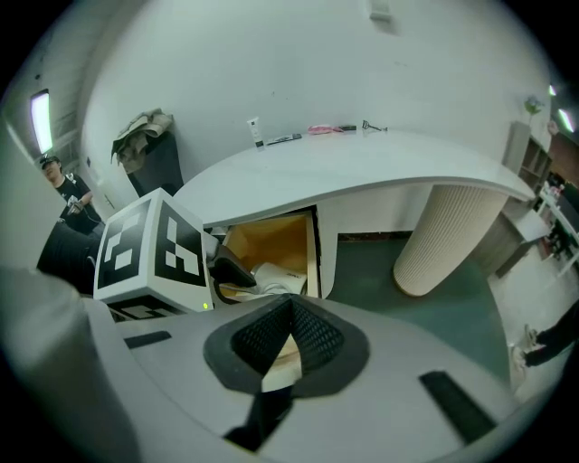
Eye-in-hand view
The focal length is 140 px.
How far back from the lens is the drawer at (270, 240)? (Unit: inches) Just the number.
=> 15.7
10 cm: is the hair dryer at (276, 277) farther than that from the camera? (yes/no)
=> Yes.
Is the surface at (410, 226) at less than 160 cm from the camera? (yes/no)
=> Yes.
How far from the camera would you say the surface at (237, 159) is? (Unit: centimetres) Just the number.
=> 41.3
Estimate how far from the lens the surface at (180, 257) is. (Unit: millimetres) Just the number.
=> 74
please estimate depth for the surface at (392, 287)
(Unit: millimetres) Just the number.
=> 638
